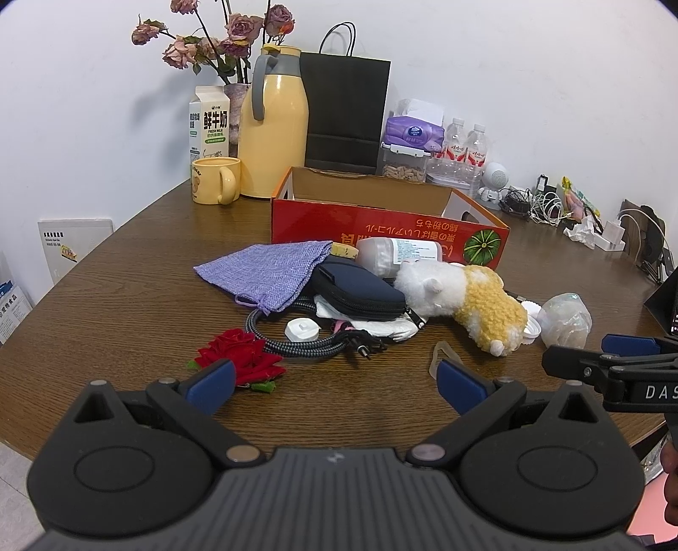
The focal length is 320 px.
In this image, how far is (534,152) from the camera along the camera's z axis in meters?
0.794

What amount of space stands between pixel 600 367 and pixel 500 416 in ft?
0.355

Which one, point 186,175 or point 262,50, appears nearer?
point 262,50

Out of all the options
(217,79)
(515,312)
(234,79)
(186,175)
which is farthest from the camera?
(186,175)

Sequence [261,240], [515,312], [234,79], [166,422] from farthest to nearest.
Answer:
[234,79], [261,240], [515,312], [166,422]

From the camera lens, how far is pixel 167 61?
0.455 metres

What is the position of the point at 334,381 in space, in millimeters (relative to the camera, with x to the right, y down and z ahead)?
(-2, 74, 232)

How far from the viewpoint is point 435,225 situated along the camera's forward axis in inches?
15.33

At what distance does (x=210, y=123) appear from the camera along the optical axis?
22.84 inches

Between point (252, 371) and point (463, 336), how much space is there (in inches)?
8.07

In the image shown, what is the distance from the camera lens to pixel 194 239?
414 mm

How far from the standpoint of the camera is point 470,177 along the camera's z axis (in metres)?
0.794

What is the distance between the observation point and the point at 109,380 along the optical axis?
0.629ft

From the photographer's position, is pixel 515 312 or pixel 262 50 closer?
pixel 515 312

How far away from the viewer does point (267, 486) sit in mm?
48

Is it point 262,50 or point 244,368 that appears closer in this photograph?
point 244,368

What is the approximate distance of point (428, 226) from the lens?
39.0cm

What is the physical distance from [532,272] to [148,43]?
1102 mm

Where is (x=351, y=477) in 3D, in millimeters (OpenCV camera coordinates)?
(3, 37, 52)

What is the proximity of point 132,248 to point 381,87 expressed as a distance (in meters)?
0.599

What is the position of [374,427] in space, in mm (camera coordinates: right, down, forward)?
(25, 98, 199)

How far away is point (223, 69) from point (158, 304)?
58.5cm

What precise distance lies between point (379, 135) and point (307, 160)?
0.179 meters
